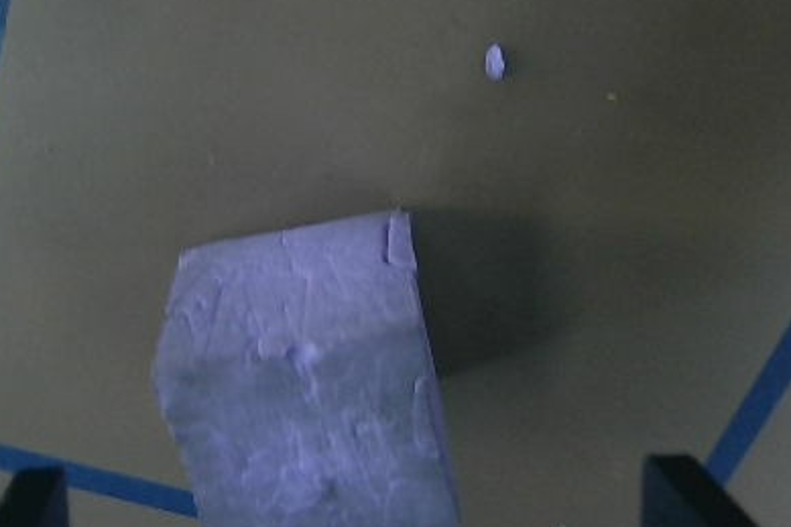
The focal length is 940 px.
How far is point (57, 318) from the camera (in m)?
0.28
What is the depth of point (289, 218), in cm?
26.3
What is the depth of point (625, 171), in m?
0.25
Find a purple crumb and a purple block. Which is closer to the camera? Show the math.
Purple crumb: pixel (495, 62), depth ≈ 24.4 cm
Purple block: pixel (314, 387), depth ≈ 22.1 cm
Depths: 22.1 < 24.4
Answer: purple block
